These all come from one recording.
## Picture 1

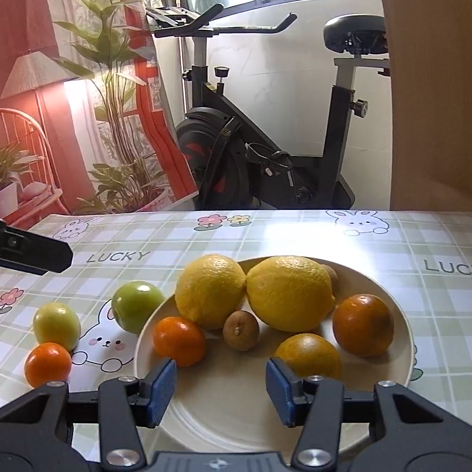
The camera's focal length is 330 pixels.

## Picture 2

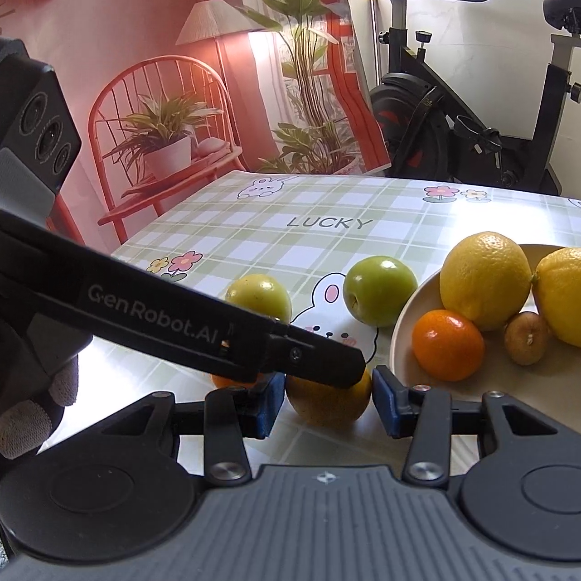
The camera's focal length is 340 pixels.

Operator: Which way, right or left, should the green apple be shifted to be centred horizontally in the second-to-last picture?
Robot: right
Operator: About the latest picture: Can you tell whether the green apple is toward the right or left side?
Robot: right
